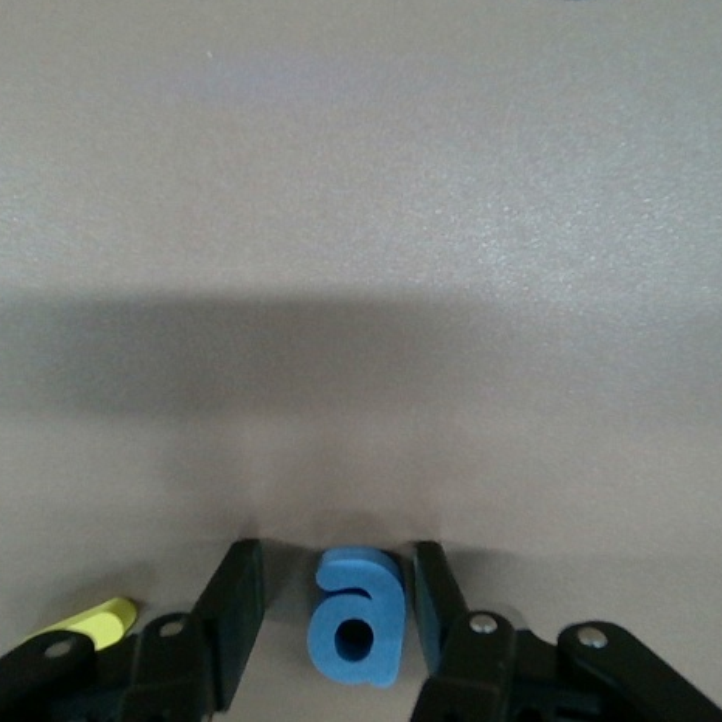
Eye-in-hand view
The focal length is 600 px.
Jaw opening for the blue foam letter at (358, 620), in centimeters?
2.2 cm wide.
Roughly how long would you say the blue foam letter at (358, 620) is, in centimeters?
3.4 cm end to end.
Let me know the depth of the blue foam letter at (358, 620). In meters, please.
About 0.155 m.
